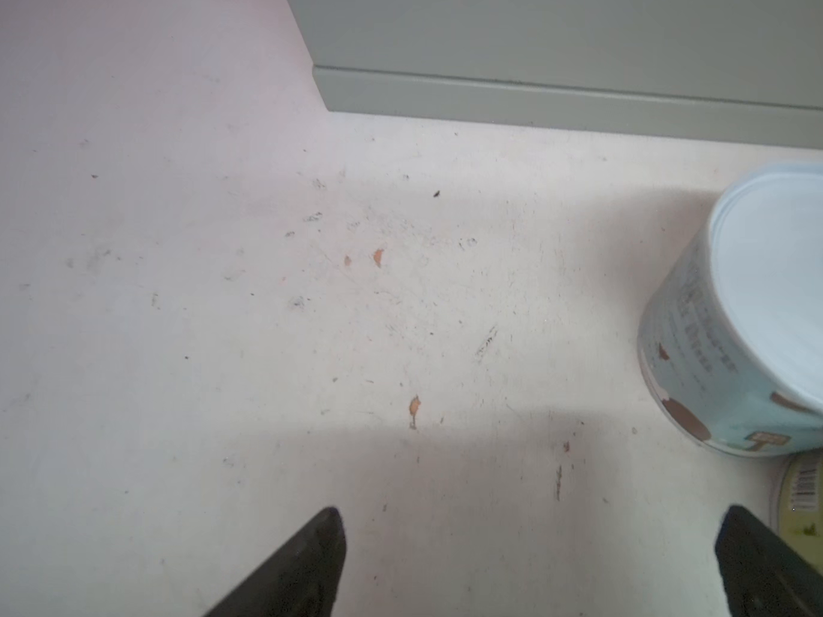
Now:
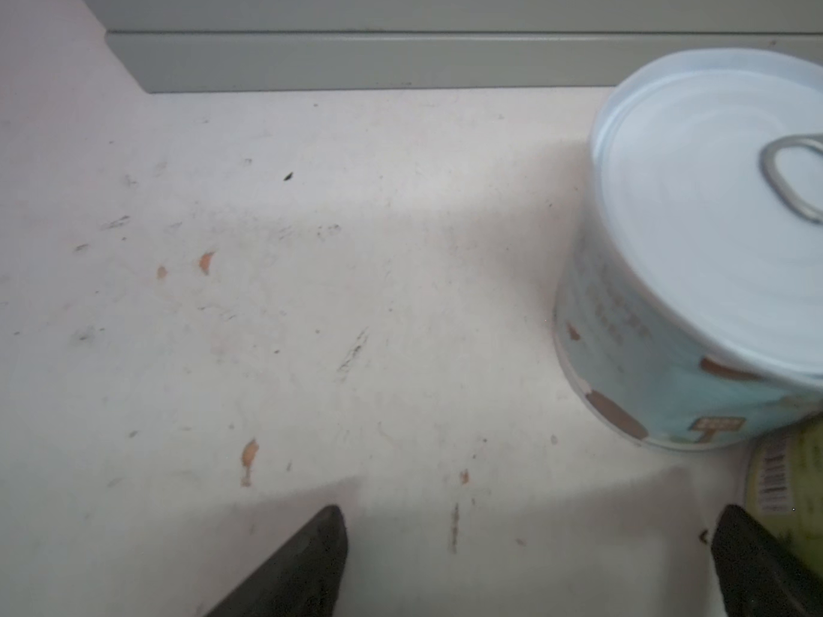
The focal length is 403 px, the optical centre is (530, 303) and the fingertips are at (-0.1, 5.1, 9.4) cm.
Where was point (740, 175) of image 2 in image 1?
[812, 265]
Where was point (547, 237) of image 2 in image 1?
[637, 269]
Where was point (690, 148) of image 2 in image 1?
[778, 238]
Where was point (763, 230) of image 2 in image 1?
out of view
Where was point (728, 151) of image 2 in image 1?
[805, 244]
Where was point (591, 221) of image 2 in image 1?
[701, 283]
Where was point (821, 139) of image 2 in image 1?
out of view
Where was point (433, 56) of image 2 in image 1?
[556, 105]
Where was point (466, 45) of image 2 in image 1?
[585, 99]
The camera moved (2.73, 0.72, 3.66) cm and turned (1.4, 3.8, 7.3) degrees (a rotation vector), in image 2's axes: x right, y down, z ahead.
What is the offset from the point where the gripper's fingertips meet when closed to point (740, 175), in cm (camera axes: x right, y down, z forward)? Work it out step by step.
In image 1: (812, 265)
Lens distortion: small
With the camera's turn undone = (812, 265) rotated by (-1.4, -3.8, -7.3) degrees = (767, 244)
Disparity in y = 244 − 175 = 69 px
Pixels from centre = 244 − 303 = -59 px
Depth = (focal length × move down − pixels from centre × move ahead) ÷ disparity = (403 × 0.72 − (-59) × 3.66) ÷ 69 = (290.16 − (-215.94)) ÷ 69 = 506.1 ÷ 69 = 7.3 cm
Right of the camera = (x − centre x) × depth ÷ focal length = (740 − 530) × 7.3 ÷ 403 = 3.8 cm
Down from the camera = (y − centre y) × depth ÷ focal length = (175 − 303) × 7.3 ÷ 403 = -2.3 cm
From the fingertips = (right, down, depth) − fingertips = (3.8, -2.3, 7.3) − (-0.1, 5.1, 9.4) = (3.9, -7.4, -2.1) cm
Would closing now pinch that exact spot? no
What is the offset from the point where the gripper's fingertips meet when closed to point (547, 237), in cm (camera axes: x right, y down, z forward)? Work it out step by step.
In image 1: (637, 269)
Lens distortion: small
With the camera's turn undone = (637, 269) rotated by (-1.4, -3.8, -7.3) degrees = (604, 268)
Disparity in x = 604 − 547 = 57 px
Pixels from centre = 604 − 530 = 74 px
Depth = (focal length × move right − pixels from centre × move ahead) ÷ disparity = (403 × 2.73 − 74 × 3.66) ÷ 57 = (1100.19 − 270.84) ÷ 57 = 829.35 ÷ 57 = 14.6 cm
Right of the camera ≈ 0.6 cm
Down from the camera ≈ -2.2 cm
From the fingertips = (right, down, depth) − fingertips = (0.6, -2.2, 14.6) − (-0.1, 5.1, 9.4) = (0.7, -7.3, 5.2) cm
Would closing now pinch that exact spot? no
